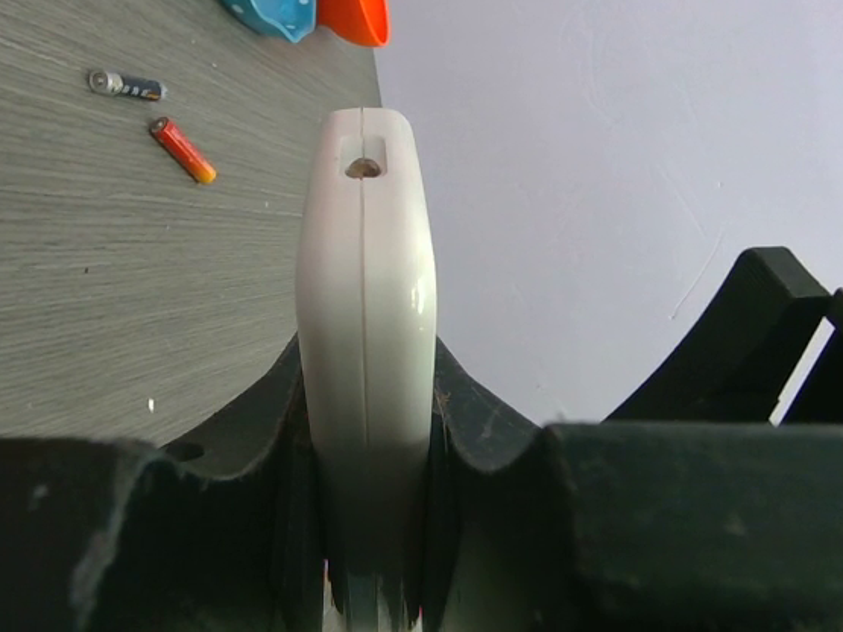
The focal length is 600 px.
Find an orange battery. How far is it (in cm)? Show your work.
Location: (164, 129)
Edge pixels: (154, 121), (214, 180)
Span in pixels = √((214 - 154)² + (180 - 121)²) = 84 px
Actual span ≈ 4.3 cm
Distance from the camera = focal length × actual span / span in pixels = 600 × 4.3 / 84 = 30.7 cm
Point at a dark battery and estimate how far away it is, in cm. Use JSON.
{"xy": [107, 84], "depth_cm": 24.6}
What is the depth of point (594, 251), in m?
0.724
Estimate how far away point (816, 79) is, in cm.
66.3
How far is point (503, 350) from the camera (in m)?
0.753
